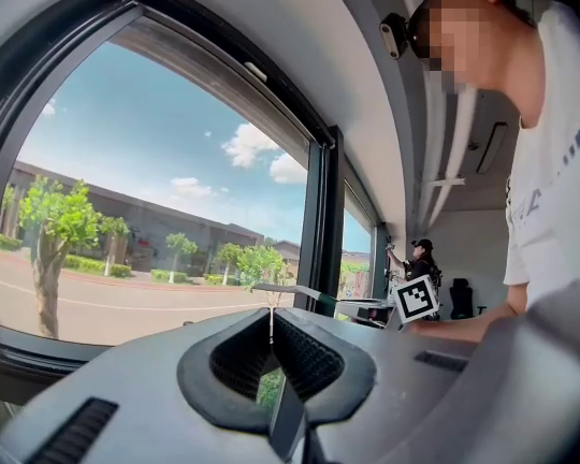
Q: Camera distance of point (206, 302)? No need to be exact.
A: 34 cm.
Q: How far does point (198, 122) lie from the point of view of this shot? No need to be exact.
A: 32 cm.
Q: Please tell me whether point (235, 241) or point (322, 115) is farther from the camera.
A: Point (322, 115).
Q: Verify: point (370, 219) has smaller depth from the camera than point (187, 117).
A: No.
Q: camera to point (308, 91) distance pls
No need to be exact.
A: 52 cm.
